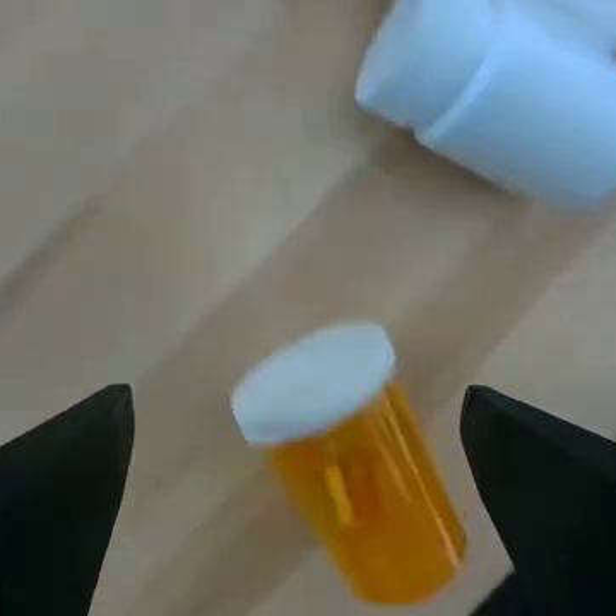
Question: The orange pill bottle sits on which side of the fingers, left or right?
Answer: right

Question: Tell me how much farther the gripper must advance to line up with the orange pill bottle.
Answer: 4.3 centimetres

